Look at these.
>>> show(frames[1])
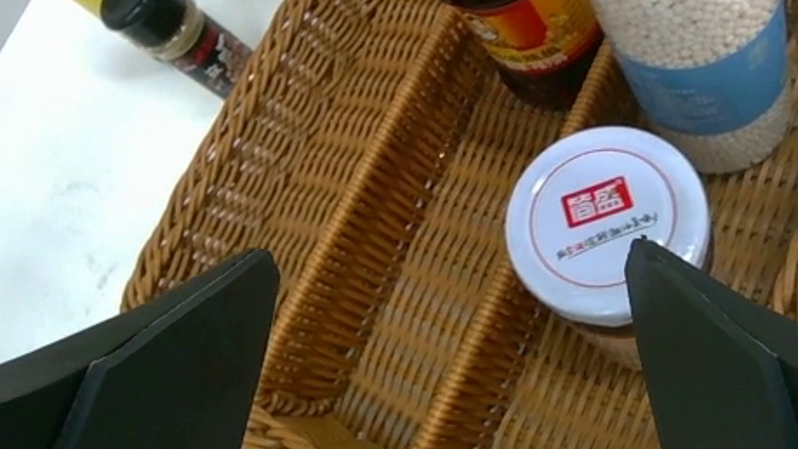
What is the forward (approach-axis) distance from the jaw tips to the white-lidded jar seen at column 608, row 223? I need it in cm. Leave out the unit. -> 3.8
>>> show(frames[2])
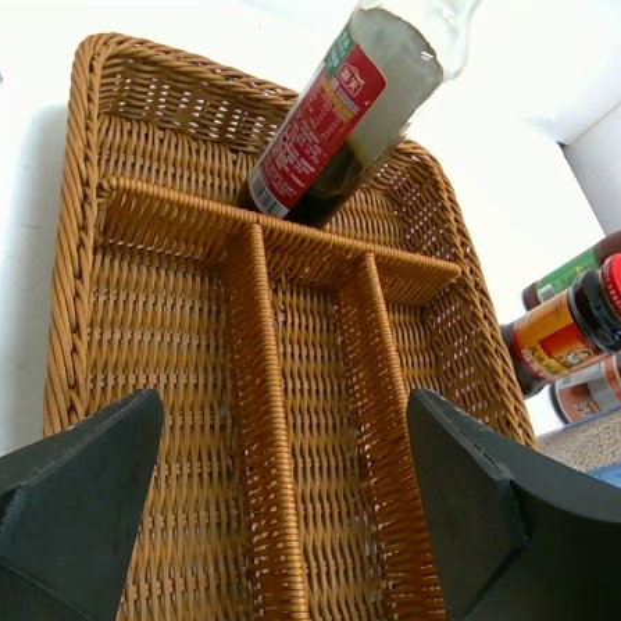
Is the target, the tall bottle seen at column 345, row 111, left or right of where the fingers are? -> right
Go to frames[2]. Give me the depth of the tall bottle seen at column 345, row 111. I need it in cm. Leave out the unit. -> 29.0
